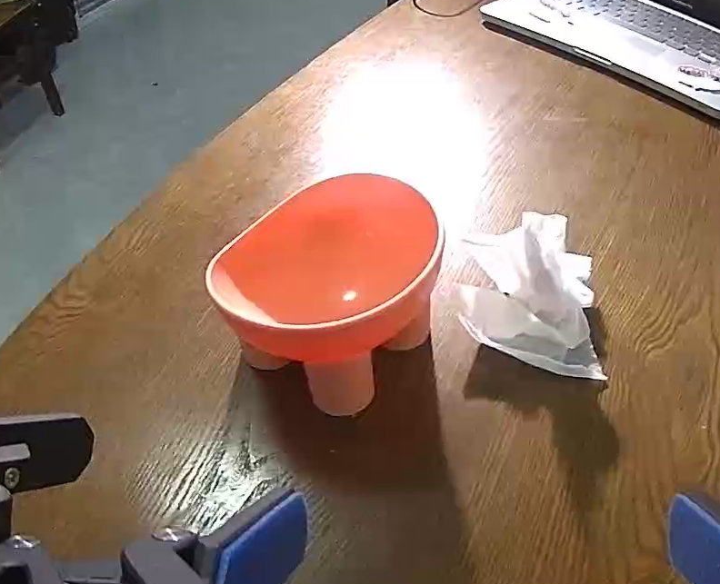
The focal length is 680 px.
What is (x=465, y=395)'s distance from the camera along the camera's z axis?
40.4 cm

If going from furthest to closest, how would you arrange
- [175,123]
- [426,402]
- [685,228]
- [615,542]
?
[175,123] → [685,228] → [426,402] → [615,542]

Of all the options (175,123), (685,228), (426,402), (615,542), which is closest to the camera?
(615,542)

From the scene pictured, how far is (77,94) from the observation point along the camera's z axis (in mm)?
2325

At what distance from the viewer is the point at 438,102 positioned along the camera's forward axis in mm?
641

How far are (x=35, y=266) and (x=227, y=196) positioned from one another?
1374 mm

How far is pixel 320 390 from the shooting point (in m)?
0.40

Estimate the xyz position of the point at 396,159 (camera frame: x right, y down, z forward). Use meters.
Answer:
(0.029, -0.114, 0.578)

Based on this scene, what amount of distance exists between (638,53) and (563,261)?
381 mm

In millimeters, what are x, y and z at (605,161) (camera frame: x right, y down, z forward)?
(209, -117, 559)

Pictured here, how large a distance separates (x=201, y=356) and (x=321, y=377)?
99 millimetres

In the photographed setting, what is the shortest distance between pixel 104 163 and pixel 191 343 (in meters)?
1.73

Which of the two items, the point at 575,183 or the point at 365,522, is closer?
the point at 365,522

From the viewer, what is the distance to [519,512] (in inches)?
13.66

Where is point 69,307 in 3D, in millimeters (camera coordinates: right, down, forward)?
(-225, 7, 491)

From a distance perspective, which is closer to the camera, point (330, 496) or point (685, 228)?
point (330, 496)

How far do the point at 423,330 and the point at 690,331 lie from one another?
0.597 ft

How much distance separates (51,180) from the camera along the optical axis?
195.6 cm

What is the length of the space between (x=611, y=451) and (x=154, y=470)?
0.27 meters

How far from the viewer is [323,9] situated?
8.448 ft

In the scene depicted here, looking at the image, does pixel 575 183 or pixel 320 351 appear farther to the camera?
pixel 575 183

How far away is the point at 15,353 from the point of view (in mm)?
465

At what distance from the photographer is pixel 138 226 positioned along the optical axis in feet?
1.80
